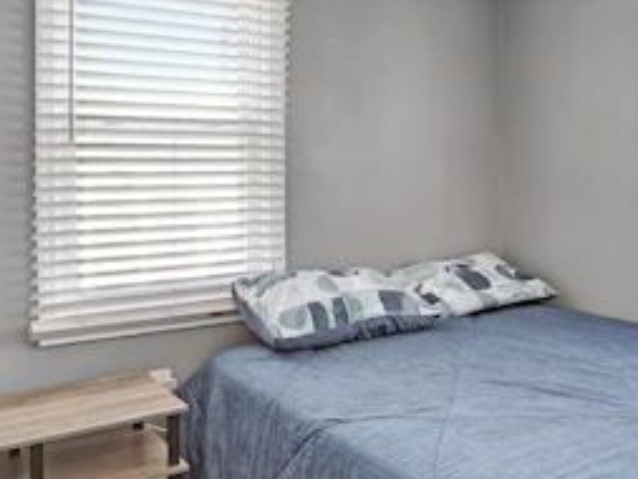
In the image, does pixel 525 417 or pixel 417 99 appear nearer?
pixel 525 417

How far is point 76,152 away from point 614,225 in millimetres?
2117

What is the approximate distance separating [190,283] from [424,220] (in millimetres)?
1142

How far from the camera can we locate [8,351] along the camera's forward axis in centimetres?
277

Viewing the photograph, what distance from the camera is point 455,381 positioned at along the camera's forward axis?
2.39 meters

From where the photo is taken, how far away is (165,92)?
290cm

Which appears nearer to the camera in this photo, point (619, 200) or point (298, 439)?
point (298, 439)

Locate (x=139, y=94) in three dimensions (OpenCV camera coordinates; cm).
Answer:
(-62, -52, 285)

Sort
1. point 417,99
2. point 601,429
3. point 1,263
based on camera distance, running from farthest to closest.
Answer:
point 417,99 → point 1,263 → point 601,429

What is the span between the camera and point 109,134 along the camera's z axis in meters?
2.81

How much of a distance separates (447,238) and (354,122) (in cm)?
75

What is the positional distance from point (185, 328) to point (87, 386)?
41 cm

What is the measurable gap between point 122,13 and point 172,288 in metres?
0.99

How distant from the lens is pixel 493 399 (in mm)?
2207

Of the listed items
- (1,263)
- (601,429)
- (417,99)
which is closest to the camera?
(601,429)

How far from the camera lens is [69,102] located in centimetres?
274

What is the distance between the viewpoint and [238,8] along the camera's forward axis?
119 inches

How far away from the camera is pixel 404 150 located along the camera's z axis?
3.50 m

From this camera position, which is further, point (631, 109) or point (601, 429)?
point (631, 109)

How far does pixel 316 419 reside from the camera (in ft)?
7.27

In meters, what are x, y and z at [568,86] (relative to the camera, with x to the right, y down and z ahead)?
(1.13, -0.69, 3.36)

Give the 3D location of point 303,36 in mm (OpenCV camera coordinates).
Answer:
(-52, -843, 3195)

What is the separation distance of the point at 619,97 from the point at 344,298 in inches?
56.5
